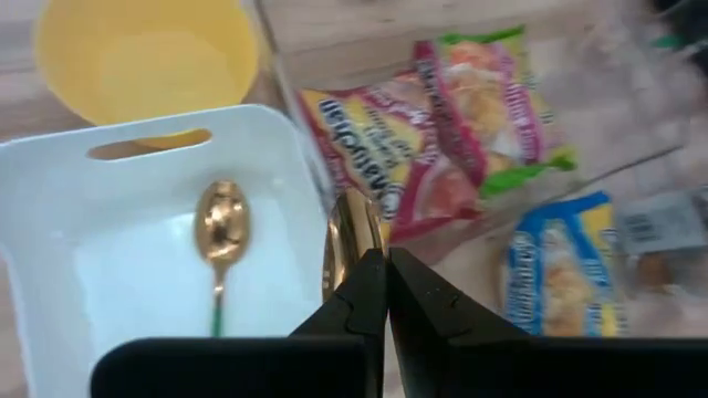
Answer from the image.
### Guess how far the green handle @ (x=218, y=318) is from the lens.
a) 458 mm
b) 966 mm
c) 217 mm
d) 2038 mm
c)

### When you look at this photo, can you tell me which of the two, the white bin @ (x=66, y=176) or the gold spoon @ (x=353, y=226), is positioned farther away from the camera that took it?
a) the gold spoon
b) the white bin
b)

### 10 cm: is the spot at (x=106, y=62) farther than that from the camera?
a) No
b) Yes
b)

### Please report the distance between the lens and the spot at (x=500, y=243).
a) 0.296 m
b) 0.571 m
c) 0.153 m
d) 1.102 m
a)

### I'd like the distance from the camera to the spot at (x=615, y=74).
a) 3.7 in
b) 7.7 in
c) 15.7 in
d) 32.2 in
c)

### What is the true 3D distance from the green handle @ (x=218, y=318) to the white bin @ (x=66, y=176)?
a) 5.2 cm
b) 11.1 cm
b)

